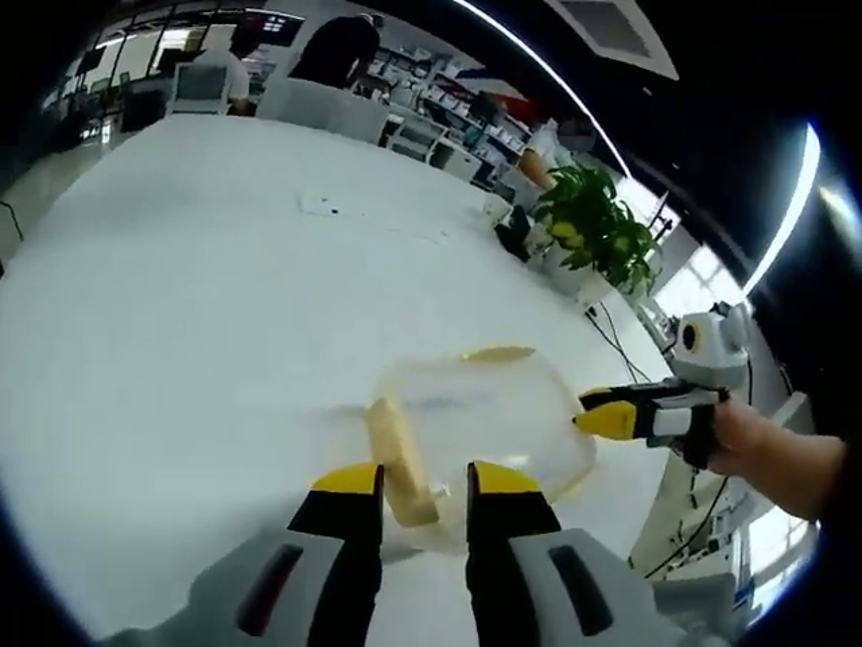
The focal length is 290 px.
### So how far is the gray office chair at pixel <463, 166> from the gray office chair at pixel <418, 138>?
Roughly 64.1 centimetres.

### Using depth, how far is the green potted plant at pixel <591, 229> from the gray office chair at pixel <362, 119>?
Roughly 80.1 centimetres.

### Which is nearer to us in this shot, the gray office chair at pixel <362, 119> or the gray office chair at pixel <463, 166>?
The gray office chair at pixel <362, 119>.

